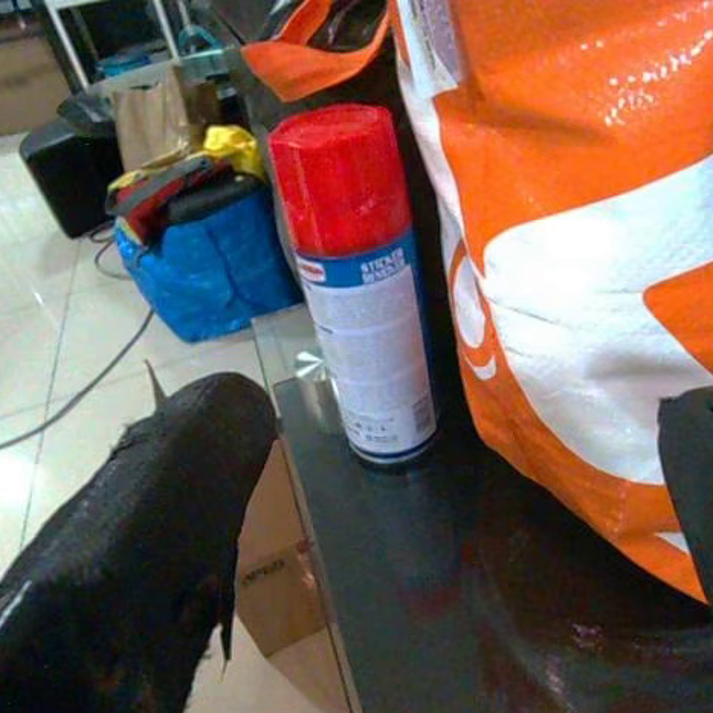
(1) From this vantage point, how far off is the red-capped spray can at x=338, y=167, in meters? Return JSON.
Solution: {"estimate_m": 0.255}
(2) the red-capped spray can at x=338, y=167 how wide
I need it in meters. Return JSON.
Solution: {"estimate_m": 0.056}
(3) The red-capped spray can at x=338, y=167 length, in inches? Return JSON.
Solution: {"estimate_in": 7.4}
